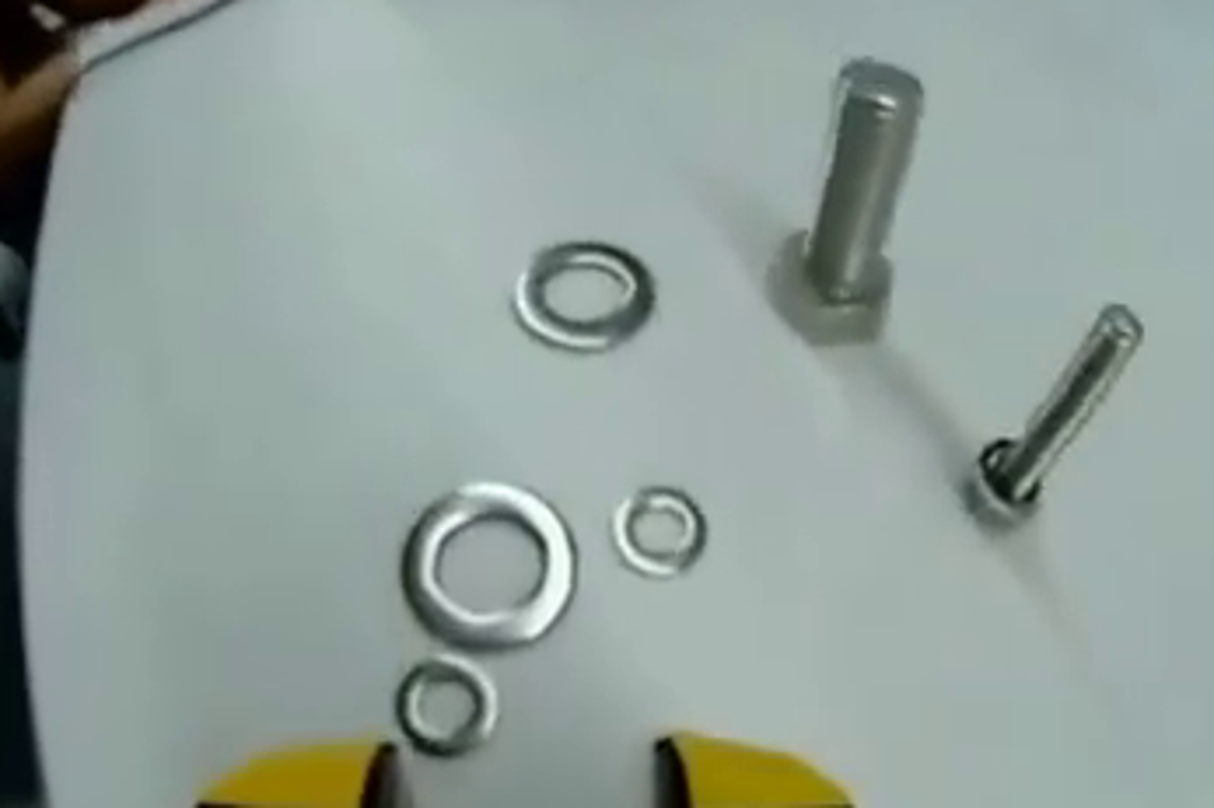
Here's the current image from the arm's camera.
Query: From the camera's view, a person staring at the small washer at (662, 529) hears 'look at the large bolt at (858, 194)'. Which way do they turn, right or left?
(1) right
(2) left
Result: 1
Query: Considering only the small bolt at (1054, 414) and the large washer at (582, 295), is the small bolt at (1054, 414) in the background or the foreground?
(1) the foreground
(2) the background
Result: 1
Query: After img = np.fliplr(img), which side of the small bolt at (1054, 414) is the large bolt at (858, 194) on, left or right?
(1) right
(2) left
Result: 1
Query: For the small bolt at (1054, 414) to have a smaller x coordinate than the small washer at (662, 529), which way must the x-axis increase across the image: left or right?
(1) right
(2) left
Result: 2
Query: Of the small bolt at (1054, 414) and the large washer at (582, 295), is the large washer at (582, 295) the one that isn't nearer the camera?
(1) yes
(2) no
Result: 1
